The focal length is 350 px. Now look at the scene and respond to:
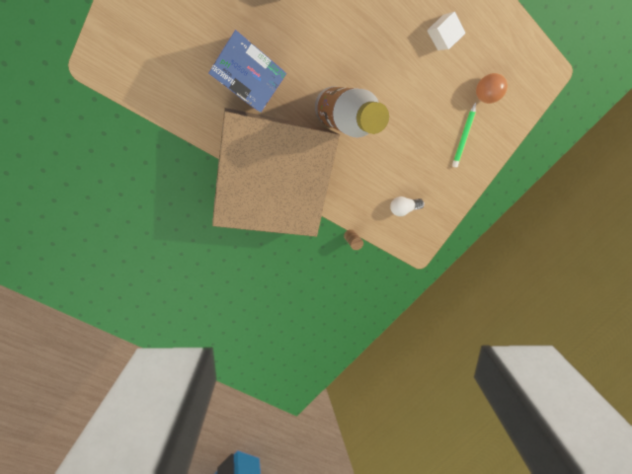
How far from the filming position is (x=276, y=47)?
42.7 centimetres

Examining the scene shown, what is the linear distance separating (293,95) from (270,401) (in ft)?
1.792

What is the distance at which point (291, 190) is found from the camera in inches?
17.52

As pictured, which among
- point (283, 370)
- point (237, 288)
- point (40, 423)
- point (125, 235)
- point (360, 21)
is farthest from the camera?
point (40, 423)

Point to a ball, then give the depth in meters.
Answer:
(491, 88), 0.477 meters

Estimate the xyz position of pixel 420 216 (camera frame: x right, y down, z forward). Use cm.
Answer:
(17.2, -3.3, 57.7)

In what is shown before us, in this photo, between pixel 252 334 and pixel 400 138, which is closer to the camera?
pixel 400 138

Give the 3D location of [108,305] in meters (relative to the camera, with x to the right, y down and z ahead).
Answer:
(-0.304, 0.100, 0.511)

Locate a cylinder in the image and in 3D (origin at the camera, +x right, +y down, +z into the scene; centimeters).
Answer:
(354,239), at (5.7, 0.4, 52.5)

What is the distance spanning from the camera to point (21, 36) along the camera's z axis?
0.366 meters

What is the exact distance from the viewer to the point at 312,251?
1.823ft

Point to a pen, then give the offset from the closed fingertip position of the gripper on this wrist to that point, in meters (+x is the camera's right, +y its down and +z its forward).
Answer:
[464, 135], offset (0.217, -0.182, 0.448)

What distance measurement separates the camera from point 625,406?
477 mm

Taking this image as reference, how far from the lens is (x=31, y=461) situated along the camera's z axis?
170.8 centimetres

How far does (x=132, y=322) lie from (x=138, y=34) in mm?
392

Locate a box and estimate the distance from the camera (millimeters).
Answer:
(247,71), 367 millimeters

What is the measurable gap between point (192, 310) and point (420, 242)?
1.283 ft

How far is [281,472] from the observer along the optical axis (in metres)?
2.204

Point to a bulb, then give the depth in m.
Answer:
(405, 205), 0.528 m

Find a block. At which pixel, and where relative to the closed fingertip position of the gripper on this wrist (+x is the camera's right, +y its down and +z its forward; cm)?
(446,31), offset (15.8, -28.9, 36.2)

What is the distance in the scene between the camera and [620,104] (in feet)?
2.465

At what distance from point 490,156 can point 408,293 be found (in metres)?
0.270

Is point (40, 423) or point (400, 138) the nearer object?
point (400, 138)
